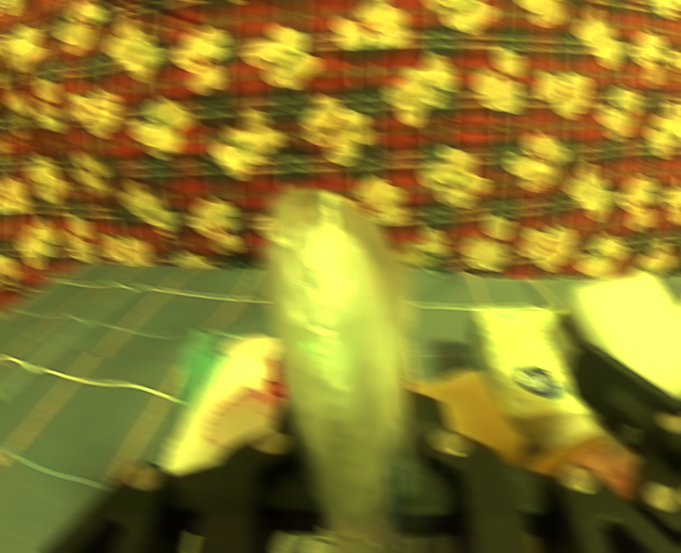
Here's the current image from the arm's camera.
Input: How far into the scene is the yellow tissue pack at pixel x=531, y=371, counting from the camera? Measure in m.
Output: 0.217
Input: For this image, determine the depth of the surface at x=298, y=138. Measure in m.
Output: 0.441
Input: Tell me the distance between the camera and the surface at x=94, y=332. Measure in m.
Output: 0.348
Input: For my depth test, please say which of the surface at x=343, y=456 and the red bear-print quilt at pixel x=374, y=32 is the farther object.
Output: red bear-print quilt at pixel x=374, y=32
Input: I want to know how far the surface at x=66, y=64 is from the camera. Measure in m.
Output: 0.400
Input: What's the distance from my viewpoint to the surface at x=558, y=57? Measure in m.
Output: 0.397
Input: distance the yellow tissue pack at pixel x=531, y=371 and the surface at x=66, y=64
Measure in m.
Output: 0.599
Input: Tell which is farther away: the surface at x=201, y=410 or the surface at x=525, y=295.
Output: surface at x=525, y=295
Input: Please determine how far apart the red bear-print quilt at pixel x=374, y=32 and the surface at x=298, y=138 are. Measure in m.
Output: 0.146
